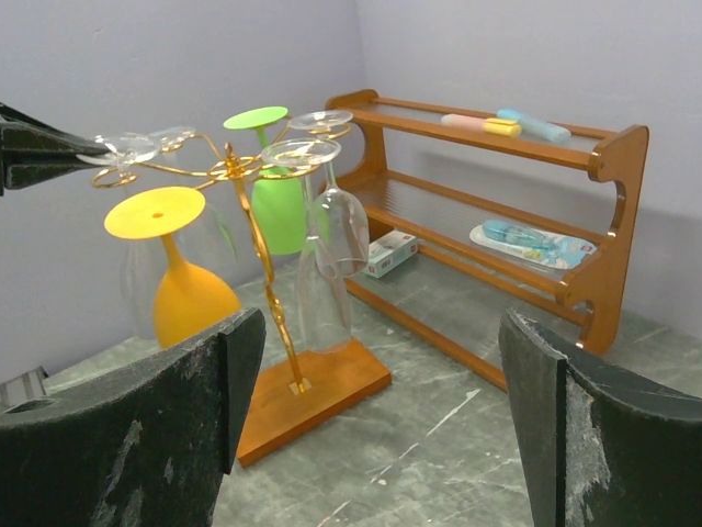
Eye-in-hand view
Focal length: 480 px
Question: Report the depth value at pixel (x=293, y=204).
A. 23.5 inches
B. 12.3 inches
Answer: A.

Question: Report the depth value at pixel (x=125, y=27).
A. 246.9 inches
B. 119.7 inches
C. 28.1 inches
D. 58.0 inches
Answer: C.

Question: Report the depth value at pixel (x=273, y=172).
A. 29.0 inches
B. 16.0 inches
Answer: B.

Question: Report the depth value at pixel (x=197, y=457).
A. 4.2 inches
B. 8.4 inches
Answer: A.

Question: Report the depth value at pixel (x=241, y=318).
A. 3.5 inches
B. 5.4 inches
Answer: B.

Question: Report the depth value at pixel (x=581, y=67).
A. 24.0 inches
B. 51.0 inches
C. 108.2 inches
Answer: A.

